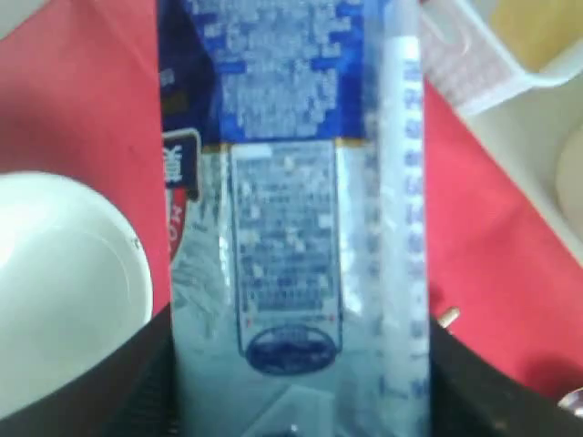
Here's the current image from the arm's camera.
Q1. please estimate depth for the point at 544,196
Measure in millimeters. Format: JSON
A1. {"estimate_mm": 279}

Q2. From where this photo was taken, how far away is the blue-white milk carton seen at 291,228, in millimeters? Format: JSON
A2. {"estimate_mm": 65}

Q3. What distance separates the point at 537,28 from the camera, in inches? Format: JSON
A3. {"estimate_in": 11.2}

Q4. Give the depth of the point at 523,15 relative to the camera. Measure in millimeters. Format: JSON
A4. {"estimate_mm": 284}

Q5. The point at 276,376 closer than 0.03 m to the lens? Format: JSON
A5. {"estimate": false}

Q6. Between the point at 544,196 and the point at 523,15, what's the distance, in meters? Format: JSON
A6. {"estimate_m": 0.114}

